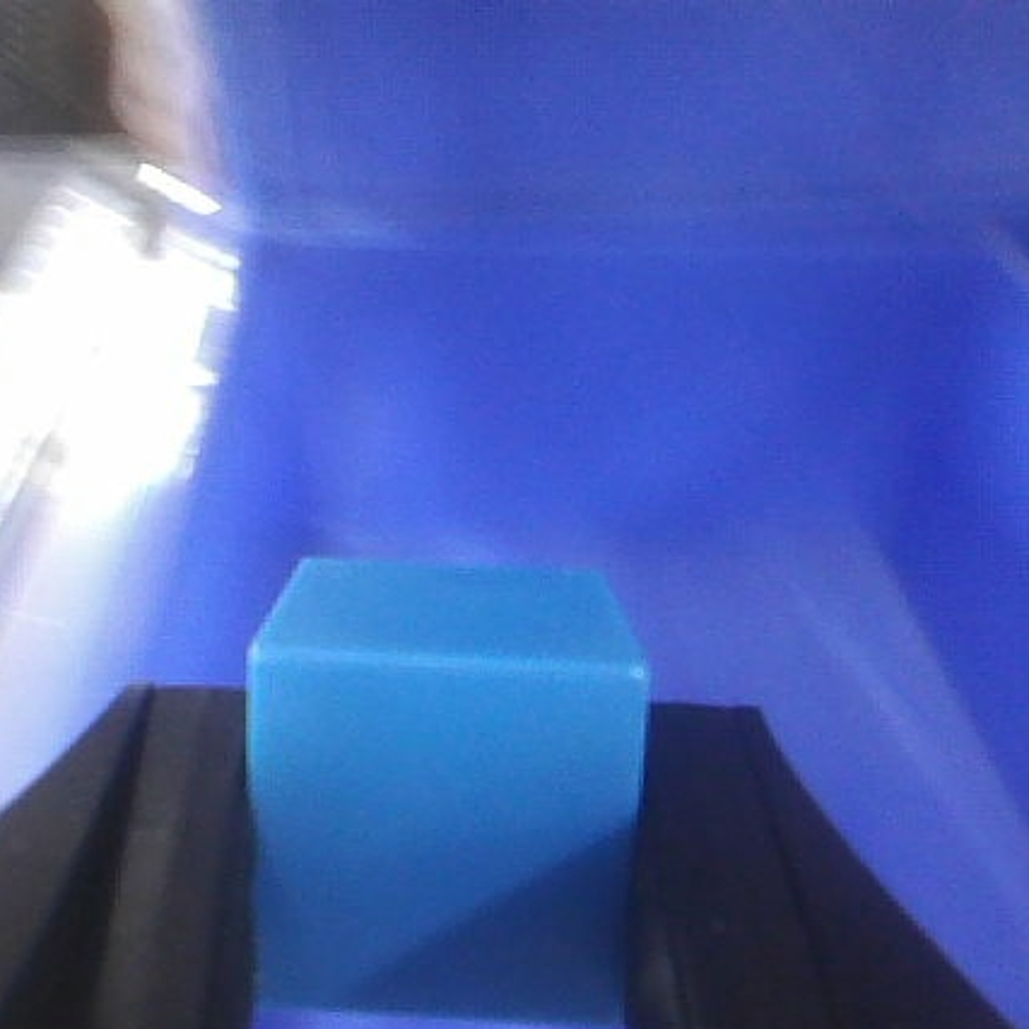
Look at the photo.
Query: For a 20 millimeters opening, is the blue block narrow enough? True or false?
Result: False
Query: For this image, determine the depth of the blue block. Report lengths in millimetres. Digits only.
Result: 101
